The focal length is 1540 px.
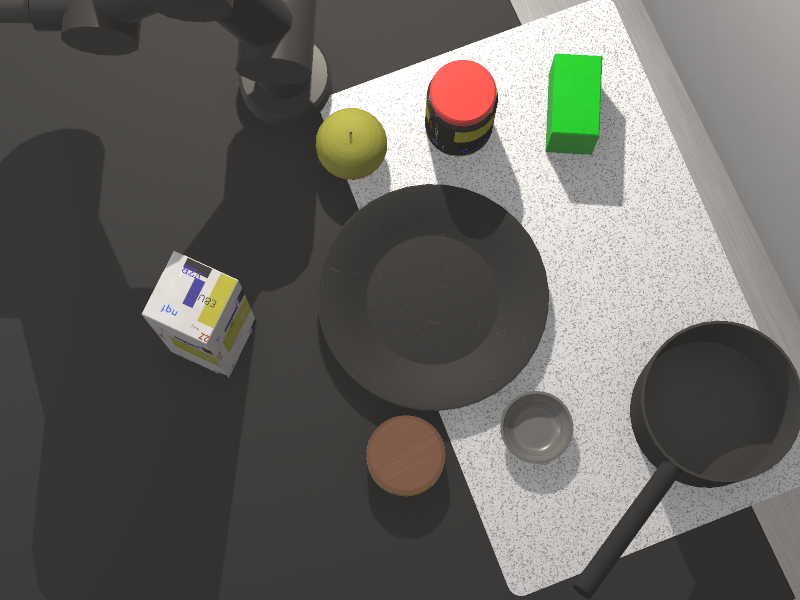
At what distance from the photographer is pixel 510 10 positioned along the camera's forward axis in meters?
1.799

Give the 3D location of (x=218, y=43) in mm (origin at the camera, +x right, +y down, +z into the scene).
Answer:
(-211, -298, 1788)

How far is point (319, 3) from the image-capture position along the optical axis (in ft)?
5.904

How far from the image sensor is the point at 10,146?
1.761 metres

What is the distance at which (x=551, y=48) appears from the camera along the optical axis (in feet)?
5.869

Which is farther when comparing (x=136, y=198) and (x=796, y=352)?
(x=796, y=352)

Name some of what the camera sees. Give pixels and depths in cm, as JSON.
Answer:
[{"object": "jar", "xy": [460, 108], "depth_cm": 165.0}, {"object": "bowl", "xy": [536, 427], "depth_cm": 169.2}]

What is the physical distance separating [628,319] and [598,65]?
28.4 centimetres

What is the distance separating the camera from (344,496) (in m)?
1.680

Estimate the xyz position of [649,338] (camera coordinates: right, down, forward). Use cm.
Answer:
(27.8, 4.3, 171.8)

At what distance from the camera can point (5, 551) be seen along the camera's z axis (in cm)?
166.6

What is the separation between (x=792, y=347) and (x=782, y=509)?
0.809ft

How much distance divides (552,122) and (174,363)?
1.625ft

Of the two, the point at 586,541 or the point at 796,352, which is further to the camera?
the point at 796,352

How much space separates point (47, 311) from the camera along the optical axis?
1.721 metres

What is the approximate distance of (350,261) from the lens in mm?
1721

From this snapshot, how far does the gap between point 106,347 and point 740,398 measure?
70.4 centimetres
